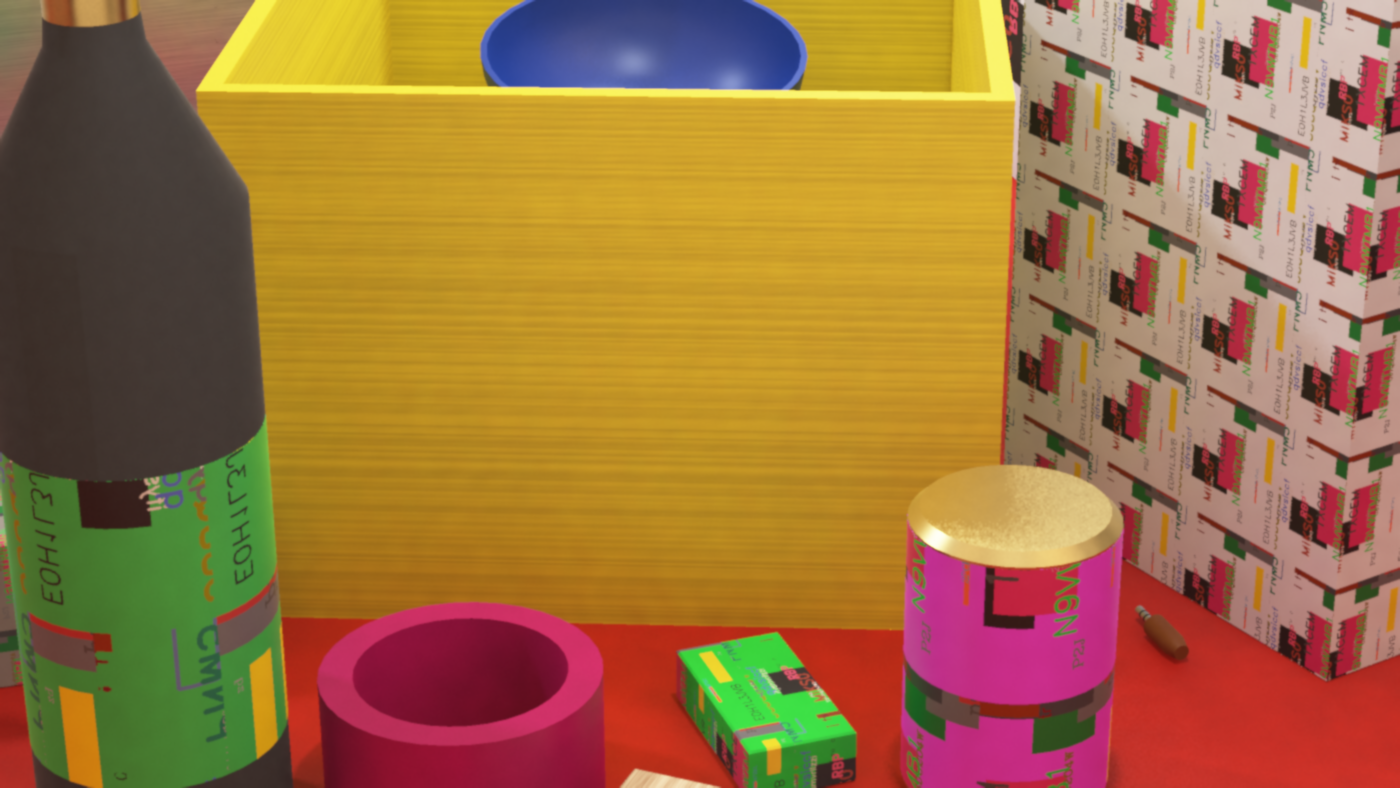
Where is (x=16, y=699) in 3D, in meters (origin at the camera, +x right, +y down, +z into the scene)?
(-0.259, 0.116, 1.085)

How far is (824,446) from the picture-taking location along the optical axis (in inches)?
43.29

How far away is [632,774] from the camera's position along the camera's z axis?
0.97 m

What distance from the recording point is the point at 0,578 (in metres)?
1.07

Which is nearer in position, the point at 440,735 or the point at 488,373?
the point at 440,735

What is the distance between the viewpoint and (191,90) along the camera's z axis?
1646mm

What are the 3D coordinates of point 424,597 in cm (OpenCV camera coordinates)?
(-10.9, 8.1, 113.6)

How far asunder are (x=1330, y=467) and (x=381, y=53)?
22.31 inches

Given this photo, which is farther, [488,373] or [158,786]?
[488,373]

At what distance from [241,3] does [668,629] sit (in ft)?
2.12

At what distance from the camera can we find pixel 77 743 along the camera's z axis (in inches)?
37.38

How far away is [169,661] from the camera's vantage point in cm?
93.4

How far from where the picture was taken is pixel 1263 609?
111.4cm

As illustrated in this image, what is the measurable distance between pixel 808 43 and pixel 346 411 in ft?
1.41

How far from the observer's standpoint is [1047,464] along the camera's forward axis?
121.3 centimetres

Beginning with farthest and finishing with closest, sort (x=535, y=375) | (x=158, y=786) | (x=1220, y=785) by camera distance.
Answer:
(x=535, y=375), (x=1220, y=785), (x=158, y=786)

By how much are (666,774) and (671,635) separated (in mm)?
102
